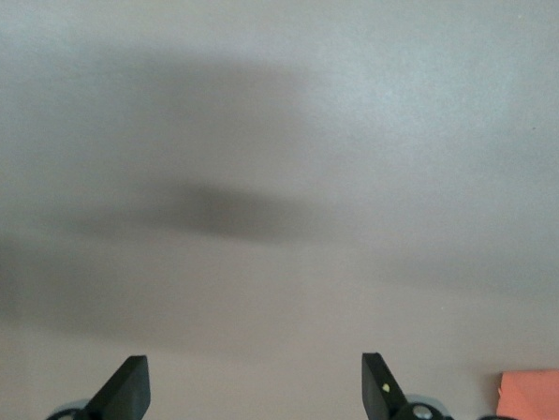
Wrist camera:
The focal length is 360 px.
Input: What horizontal-and-vertical displacement aligns the gripper with the orange-red cube at (538, 397)?
Output: right by 239 millimetres, down by 108 millimetres
Input: What distance along the pointing axis separates the jaws from the orange-red cube at (538, 397)?
Output: around 138 millimetres
